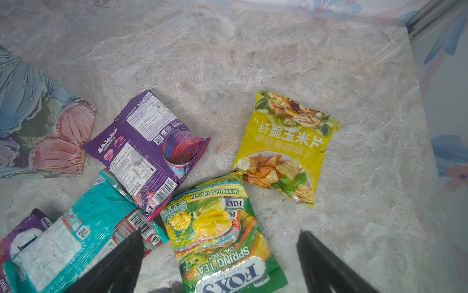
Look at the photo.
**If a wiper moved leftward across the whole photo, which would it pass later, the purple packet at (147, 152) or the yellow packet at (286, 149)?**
the purple packet

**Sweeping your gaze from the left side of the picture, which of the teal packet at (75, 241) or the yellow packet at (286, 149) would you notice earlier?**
the teal packet

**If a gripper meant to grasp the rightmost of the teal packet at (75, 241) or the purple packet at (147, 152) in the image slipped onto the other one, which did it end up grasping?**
the teal packet

